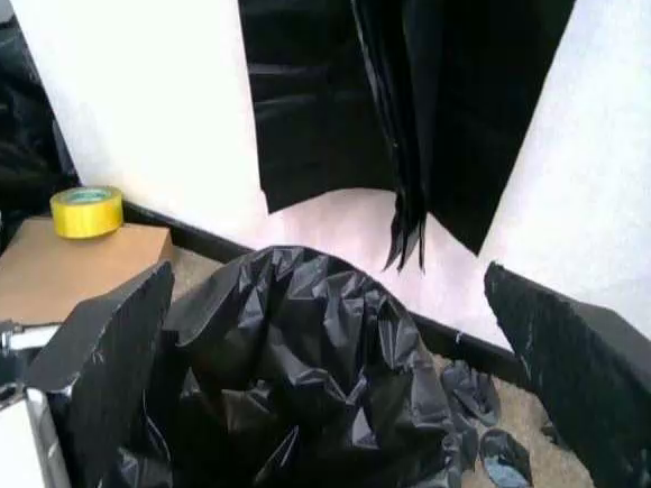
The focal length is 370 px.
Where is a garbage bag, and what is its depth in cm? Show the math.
Location: (505, 457)
Edges: (484, 466), (528, 452)
Apparent size = sqrt((528 - 484)**2 + (466 - 452)**2) = 46 px
Real size ~ 6.7 cm
Distance = focal length * real size / apparent size = 370 * 6.7 / 46 = 53.9 cm
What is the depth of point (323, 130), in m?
0.429
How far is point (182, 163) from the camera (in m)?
0.628
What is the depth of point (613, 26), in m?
0.311
